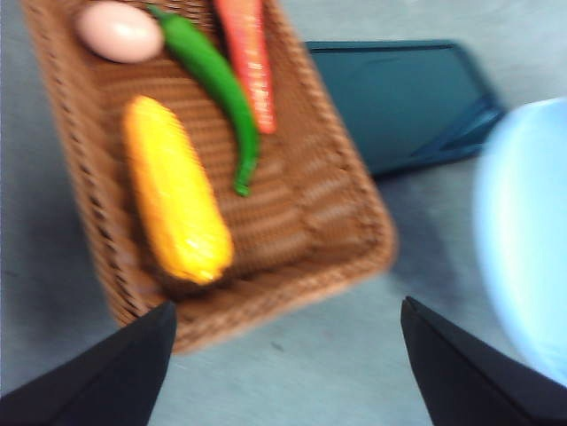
Please, the length of the corn near column 188, row 234 (millimetres)? No need to be exact. Looks like 142 millimetres.
How far should the jaws open to grab the corn near column 188, row 234 (millimetres)? No need to be exact. 48 millimetres
Which object, the corn near column 188, row 234 or the tan egg near column 119, row 31, has more distance to the camera? The tan egg is more distant.
The green chili pepper near column 188, row 43 is how far from the camera (millimetres)? No need to be exact. Depth: 332 millimetres.
